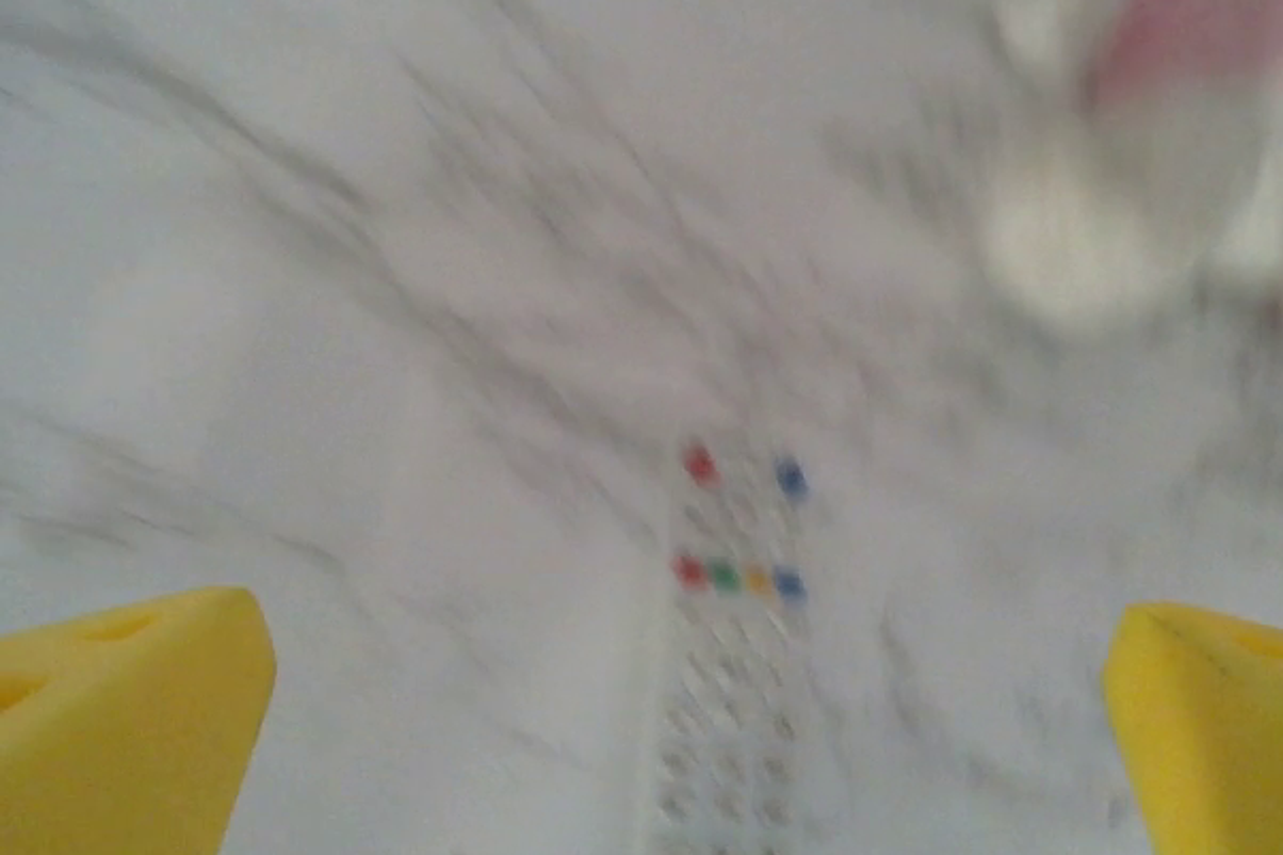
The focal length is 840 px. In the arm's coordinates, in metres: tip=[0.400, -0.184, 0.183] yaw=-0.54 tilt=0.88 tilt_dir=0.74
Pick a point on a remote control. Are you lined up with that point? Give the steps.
Remote control: pixel (727, 704)
Going straight down, the gripper lands at: (509, 647)
Offset right in the picture ≈ 0.068 m
Offset up in the picture ≈ -0.016 m
Picture right, in the arm's axes = (cos(yaw), sin(yaw)) = (cos(-0.54), sin(-0.54)) = (0.858, -0.514)
Picture up, in the arm's axes = (-sin(yaw), cos(yaw)) = (0.514, 0.858)
Move = offset right × picture right + offset up × picture up = 0.068 × (0.858, -0.514) + (-0.016) × (0.514, 0.858) = (0.050, -0.049) m
Target = tip + move = (0.400, -0.184) + (0.050, -0.049) = (0.450, -0.233) m
Distance to move = √(0.050² + (-0.049)²) = 0.070 m
Lined up (within 0.02 m)? 0.070 ≥ 0.02, so no
